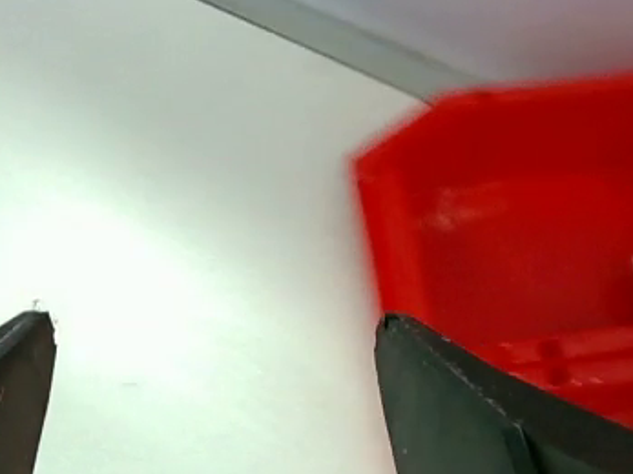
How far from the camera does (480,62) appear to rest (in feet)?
1.374

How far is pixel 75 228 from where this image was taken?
38.1cm

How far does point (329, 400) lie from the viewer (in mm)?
349

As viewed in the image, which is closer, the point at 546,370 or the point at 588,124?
the point at 546,370

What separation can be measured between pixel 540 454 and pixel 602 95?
27.6 centimetres

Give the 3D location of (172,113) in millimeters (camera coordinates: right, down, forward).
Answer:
(-83, -71, 407)

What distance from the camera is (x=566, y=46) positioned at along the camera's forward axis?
381 mm

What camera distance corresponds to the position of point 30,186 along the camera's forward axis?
39.0cm

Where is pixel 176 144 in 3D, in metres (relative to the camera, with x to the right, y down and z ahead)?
(-0.079, -0.052, 0.400)

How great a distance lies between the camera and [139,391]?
0.349 meters

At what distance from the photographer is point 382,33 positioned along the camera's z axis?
0.436m

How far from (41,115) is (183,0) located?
11.3 cm

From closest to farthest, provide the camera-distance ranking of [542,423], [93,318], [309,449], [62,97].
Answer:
[542,423], [309,449], [93,318], [62,97]

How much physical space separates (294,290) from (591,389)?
5.78 inches

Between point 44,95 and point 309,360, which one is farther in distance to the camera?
point 44,95

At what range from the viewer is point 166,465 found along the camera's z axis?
33.6cm

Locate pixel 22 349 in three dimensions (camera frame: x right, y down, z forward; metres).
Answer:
(-0.052, 0.020, 0.123)

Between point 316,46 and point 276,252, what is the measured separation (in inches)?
5.24

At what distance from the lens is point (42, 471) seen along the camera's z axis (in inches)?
13.15

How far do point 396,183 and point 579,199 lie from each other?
0.337ft

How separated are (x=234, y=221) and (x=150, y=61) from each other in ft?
0.387

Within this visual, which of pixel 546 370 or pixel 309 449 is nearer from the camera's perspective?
pixel 546 370

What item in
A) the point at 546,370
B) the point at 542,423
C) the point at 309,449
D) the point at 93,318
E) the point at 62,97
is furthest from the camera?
the point at 62,97
